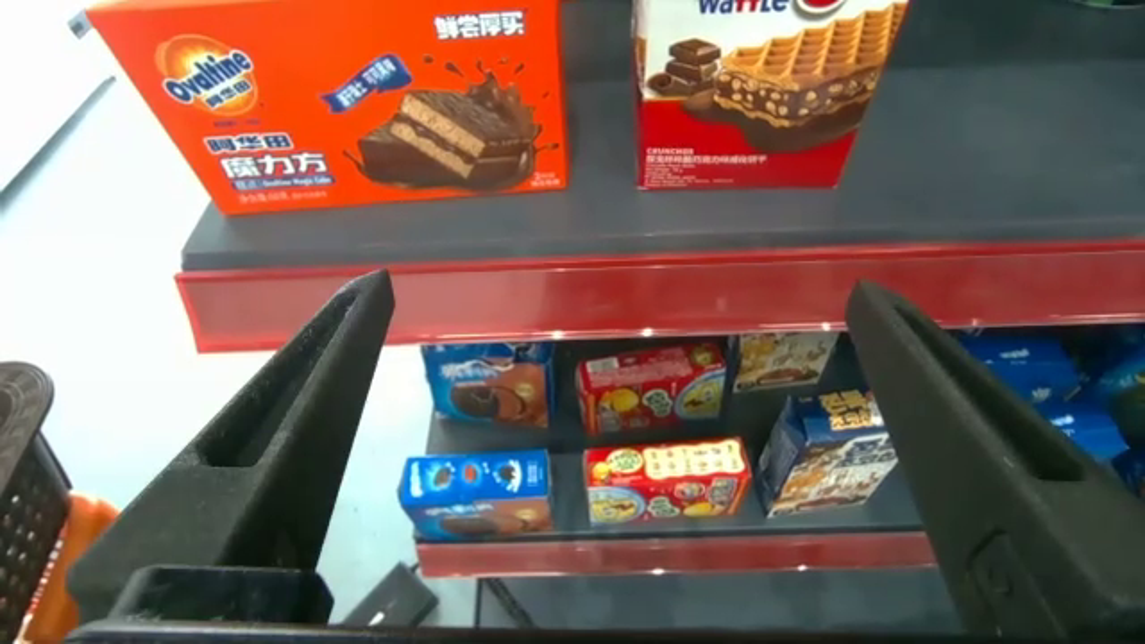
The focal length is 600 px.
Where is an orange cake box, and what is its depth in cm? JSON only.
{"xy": [331, 101], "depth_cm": 23.2}
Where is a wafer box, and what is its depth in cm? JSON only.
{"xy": [757, 68], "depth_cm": 22.7}
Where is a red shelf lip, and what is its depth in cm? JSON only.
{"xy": [856, 551], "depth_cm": 53.4}
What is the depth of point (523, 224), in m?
0.26
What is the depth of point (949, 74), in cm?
33.7
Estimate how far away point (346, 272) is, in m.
0.26
